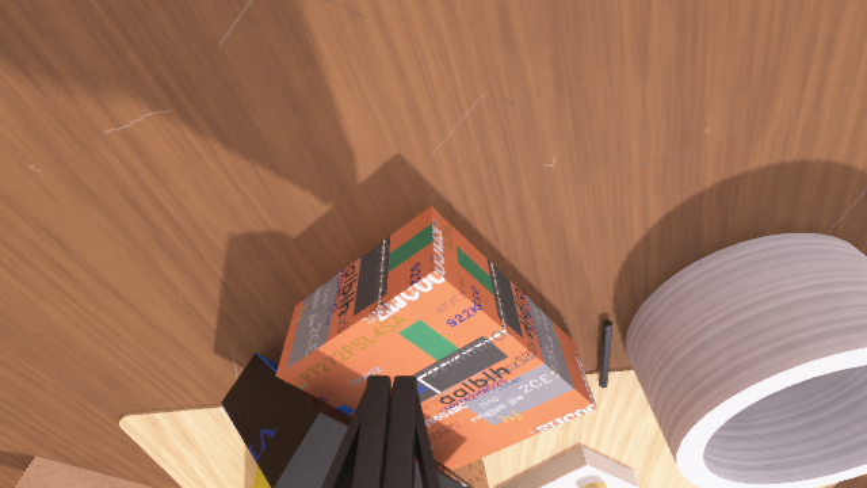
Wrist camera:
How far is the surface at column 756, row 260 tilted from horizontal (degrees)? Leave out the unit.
90

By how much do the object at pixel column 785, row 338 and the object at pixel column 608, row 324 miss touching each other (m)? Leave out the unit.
0.007

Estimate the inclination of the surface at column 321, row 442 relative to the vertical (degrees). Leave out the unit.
43

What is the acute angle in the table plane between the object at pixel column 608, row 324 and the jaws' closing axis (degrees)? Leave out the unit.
78

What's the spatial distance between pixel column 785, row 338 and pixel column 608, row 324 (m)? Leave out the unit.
0.059

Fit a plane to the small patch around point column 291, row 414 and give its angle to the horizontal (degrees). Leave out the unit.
90

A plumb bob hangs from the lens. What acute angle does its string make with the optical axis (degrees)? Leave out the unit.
39

